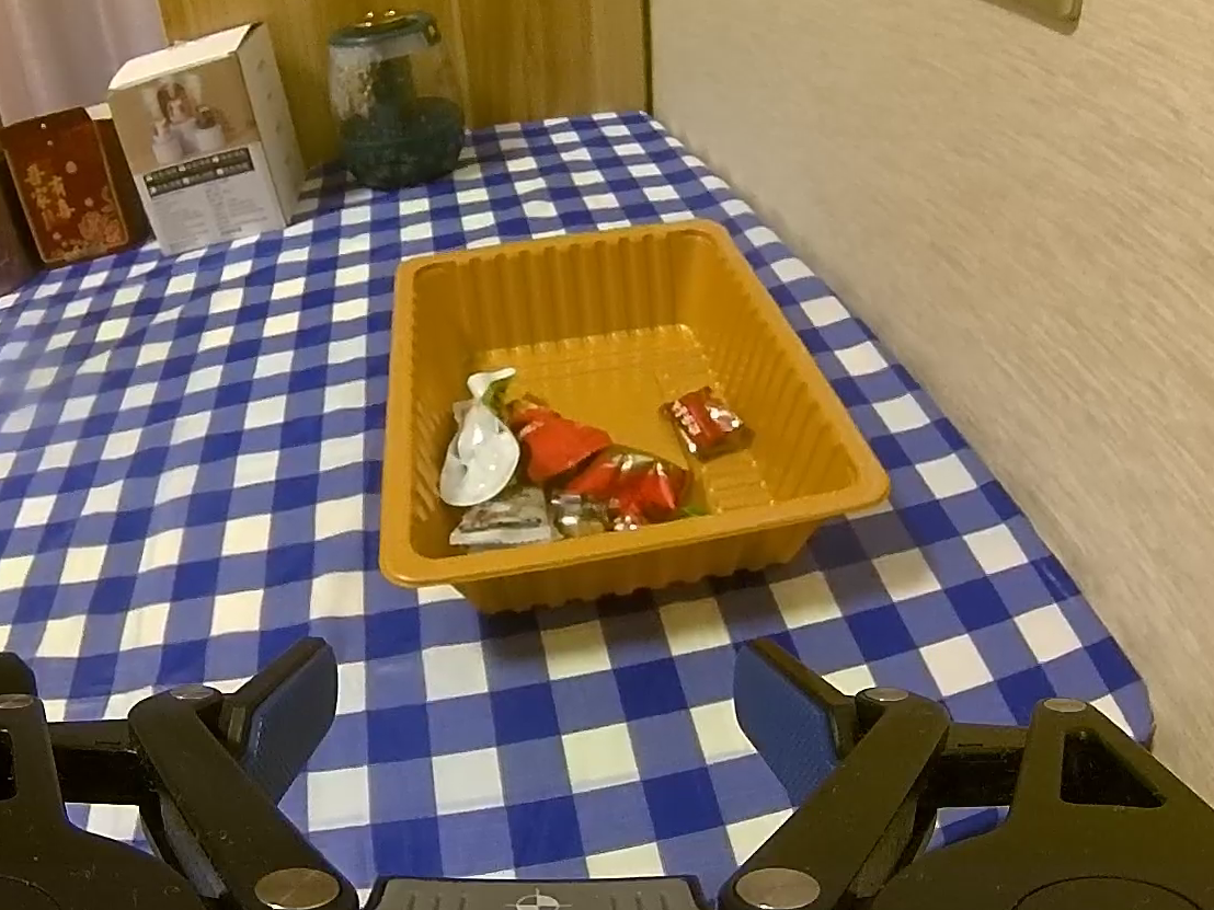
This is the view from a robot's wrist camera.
Which object is physically narrower, the orange tray seen at (614, 324) or the jar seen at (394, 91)?
jar

Please say whether the jar appears left or right of the orange tray seen at (614, 324) in the photo.
left

In this photo, which way must the jar travel vertically to reach the orange tray seen at (614, 324): up or down?
down

